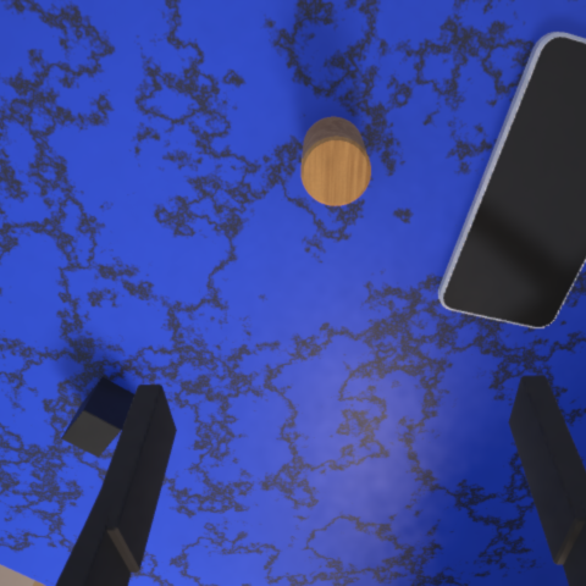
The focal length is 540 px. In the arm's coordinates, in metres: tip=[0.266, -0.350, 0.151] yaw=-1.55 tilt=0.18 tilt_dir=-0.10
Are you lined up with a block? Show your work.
Block: at (99, 418)
Where the gripper would land: (327, 181)
Gap right in the picture ≈ -0.147 m
Gap up in the picture ≈ -0.136 m
Picture right, in the arm's axes = (cos(yaw), sin(yaw)) = (cos(-1.55), sin(-1.55)) = (0.021, -1.000)
Picture up, in the arm's axes = (-sin(yaw), cos(yaw)) = (1.000, 0.021)
Move = gap right · picture right + gap up · picture up = -0.147 · (0.021, -1.000) + (-0.136) · (1.000, 0.021) = (-0.139, 0.144) m
Target = tip + move = (0.266, -0.350) + (-0.139, 0.144) = (0.127, -0.206) m
Distance to move = √((-0.139)² + 0.144²) = 0.200 m
Lined up (within 0.02 m)? 0.200 ≥ 0.02, so no
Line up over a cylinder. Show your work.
Cylinder: at (335, 161)
Where the gripper would land: (327, 181)
Gap right in the picture ≈ 0.002 m
Gap up in the picture ≈ 0.024 m
Picture right, in the arm's axes = (cos(yaw), sin(yaw)) = (cos(-1.55), sin(-1.55)) = (0.021, -1.000)
Picture up, in the arm's axes = (-sin(yaw), cos(yaw)) = (1.000, 0.021)
Move = gap right · picture right + gap up · picture up = 0.002 · (0.021, -1.000) + 0.024 · (1.000, 0.021) = (0.024, -0.001) m
Target = tip + move = (0.266, -0.350) + (0.024, -0.001) = (0.290, -0.351) m
Distance to move = √(0.024² + (-0.001)²) = 0.024 m
Lined up before moving (within 0.02 m)? 0.024 ≥ 0.02, so no
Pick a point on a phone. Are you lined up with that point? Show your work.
Phone: at (554, 177)
Where the gripper would land: (327, 181)
Gap right in the picture ≈ 0.124 m
Gap up in the picture ≈ -0.001 m
Picture right, in the arm's axes = (cos(yaw), sin(yaw)) = (cos(-1.55), sin(-1.55)) = (0.021, -1.000)
Picture up, in the arm's axes = (-sin(yaw), cos(yaw)) = (1.000, 0.021)
Move = gap right · picture right + gap up · picture up = 0.124 · (0.021, -1.000) + (-0.001) · (1.000, 0.021) = (0.002, -0.124) m
Target = tip + move = (0.266, -0.350) + (0.002, -0.124) = (0.268, -0.474) m
Distance to move = √(0.002² + (-0.124)²) = 0.124 m
Lined up (within 0.02 m)? 0.124 ≥ 0.02, so no
